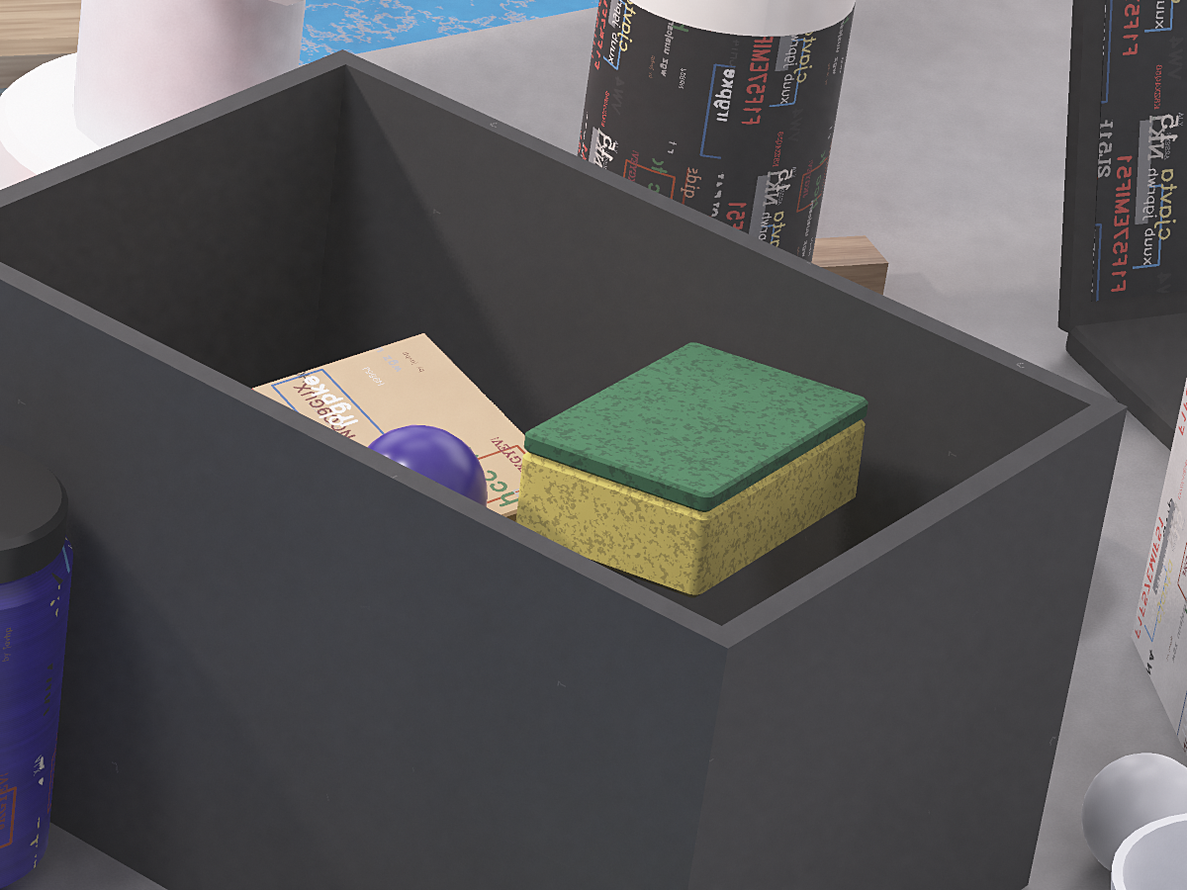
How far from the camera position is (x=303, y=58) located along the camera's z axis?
3.55 metres

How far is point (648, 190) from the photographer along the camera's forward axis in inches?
59.21

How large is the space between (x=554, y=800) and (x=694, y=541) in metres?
0.09

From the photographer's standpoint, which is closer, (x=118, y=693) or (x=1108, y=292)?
(x=118, y=693)

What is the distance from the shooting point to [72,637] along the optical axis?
1.43 metres

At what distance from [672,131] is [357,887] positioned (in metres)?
0.38

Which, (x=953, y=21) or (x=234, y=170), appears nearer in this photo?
(x=234, y=170)

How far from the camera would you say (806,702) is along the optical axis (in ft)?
4.35

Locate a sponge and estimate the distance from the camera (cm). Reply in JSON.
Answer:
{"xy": [691, 467], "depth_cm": 138.4}

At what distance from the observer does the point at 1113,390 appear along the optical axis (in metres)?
1.79

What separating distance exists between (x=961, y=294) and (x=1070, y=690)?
0.913ft

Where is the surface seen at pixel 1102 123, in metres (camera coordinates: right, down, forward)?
(0.187, -0.118, 1.791)

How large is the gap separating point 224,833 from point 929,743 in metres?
0.21

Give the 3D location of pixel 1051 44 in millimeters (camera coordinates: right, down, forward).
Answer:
(194, -169, 2061)

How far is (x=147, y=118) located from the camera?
1.77 m

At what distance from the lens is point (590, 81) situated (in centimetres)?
170.1

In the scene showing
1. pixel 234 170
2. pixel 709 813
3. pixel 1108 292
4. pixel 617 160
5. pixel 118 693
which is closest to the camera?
pixel 709 813

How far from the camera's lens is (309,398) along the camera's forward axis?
1.46m
